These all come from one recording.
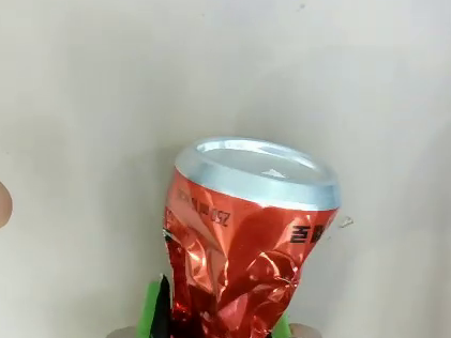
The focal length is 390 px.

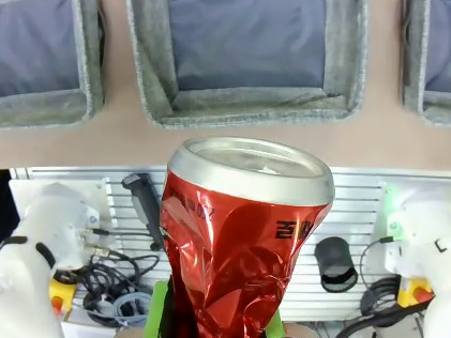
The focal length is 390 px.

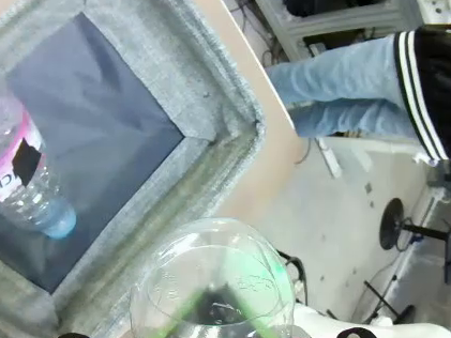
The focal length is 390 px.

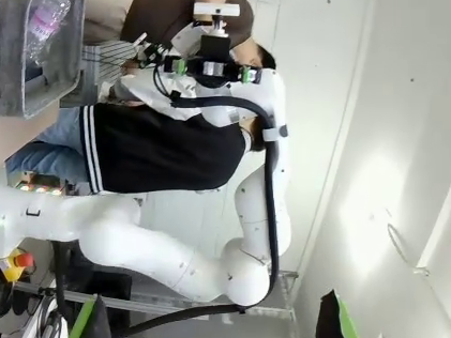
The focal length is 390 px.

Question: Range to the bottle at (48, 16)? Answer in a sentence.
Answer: The picture puts the bottle at (48, 16) at a depth of 23.0 in.

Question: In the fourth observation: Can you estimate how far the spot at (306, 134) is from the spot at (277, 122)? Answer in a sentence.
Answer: The distance separating the spot at (277, 122) and the spot at (306, 134) is roughly 109.4 in.

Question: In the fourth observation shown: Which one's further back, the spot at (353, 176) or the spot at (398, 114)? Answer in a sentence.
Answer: Of the spot at (353, 176) and the spot at (398, 114), the more remote from the camera is the spot at (353, 176).

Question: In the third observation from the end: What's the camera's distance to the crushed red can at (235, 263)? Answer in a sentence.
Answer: The scene depth at the crushed red can at (235, 263) is 3.9 in.

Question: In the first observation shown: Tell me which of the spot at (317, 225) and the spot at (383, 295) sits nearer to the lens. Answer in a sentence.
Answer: For the spot at (317, 225) versus the spot at (383, 295), closer to the camera is the spot at (317, 225).

